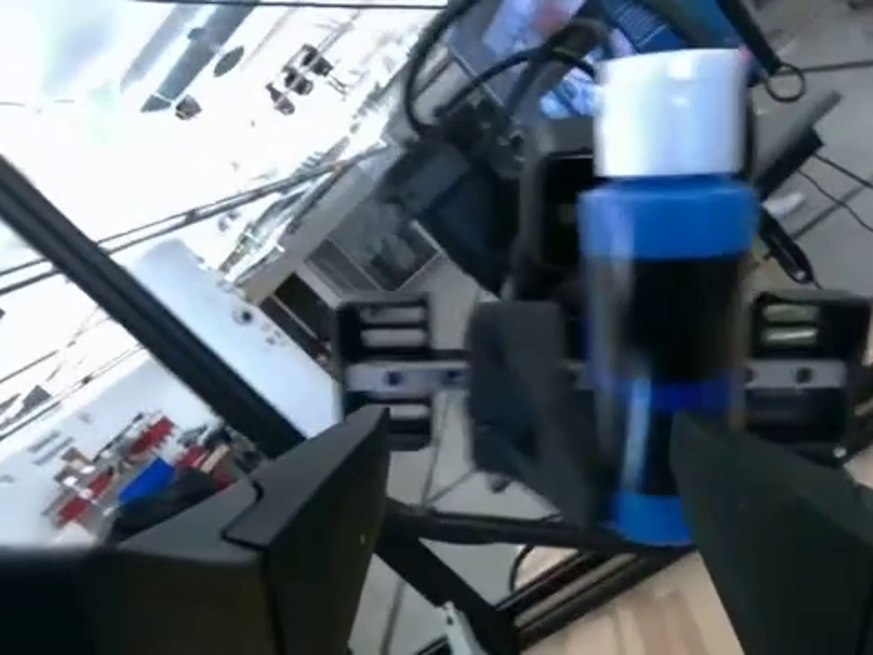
(1) If the image is revealed gradually from the bottom up, which of the bottle at (x=668, y=217) or the white cap at (x=672, y=93) appears first?
Solution: The bottle.
(2) Suppose a haze effect is added that grows stronger toward the bottom of the picture; which of the bottle at (x=668, y=217) or the white cap at (x=672, y=93) looks hazier?
Solution: The bottle.
